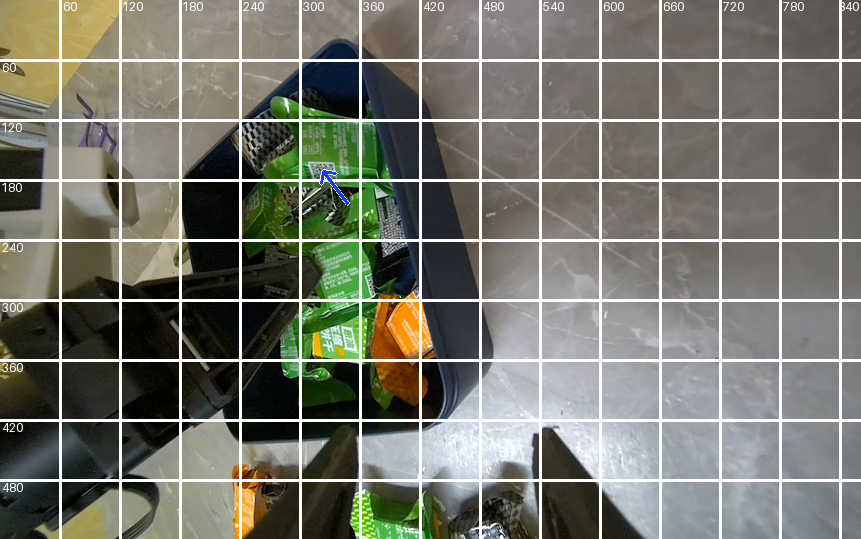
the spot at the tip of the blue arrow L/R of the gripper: Left.
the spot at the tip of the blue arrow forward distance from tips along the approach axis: 4.7 inches.
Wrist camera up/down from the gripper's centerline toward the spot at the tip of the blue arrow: Up.
